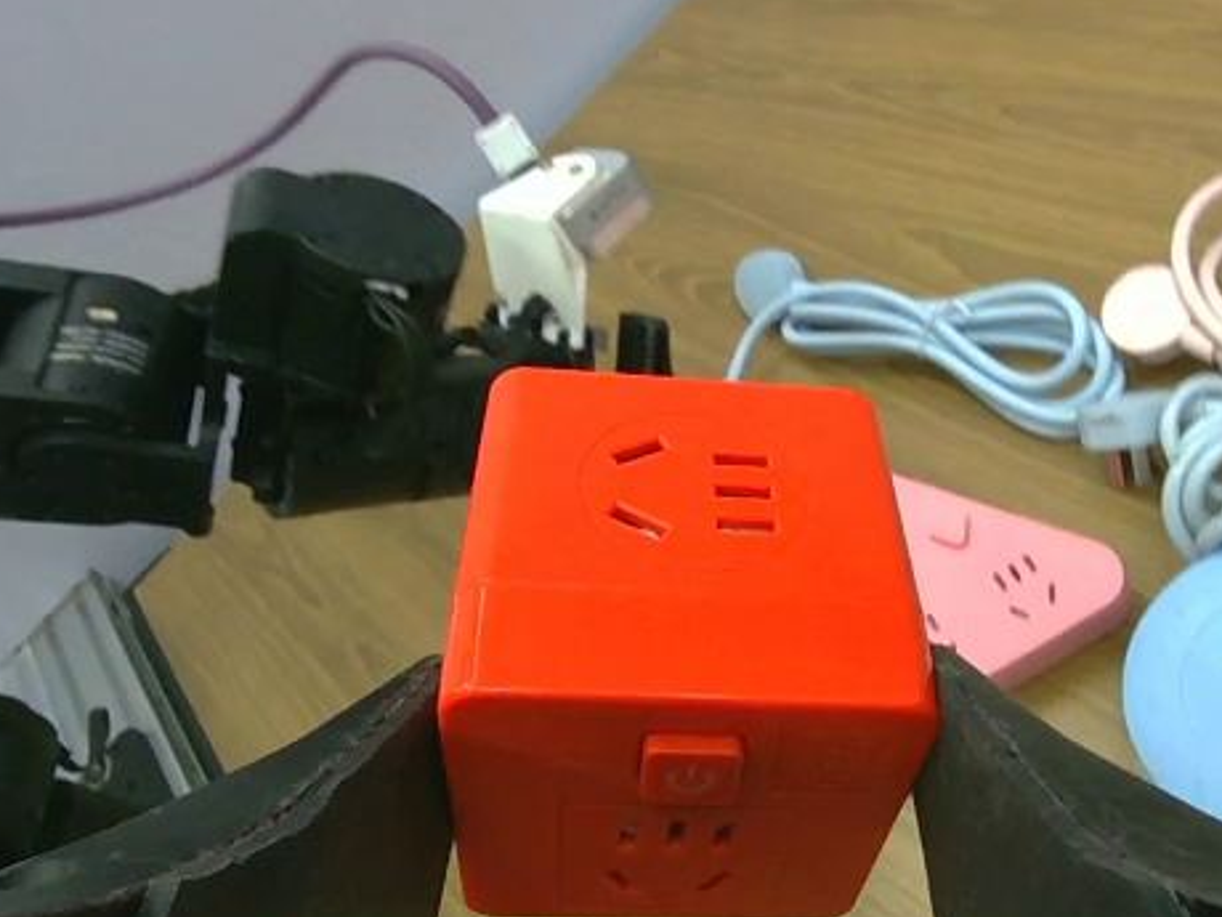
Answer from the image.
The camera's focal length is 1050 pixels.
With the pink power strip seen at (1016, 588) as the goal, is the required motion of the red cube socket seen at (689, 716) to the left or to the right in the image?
right

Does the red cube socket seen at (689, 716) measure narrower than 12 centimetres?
Yes.

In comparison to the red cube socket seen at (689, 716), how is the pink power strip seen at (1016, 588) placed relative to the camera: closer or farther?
farther

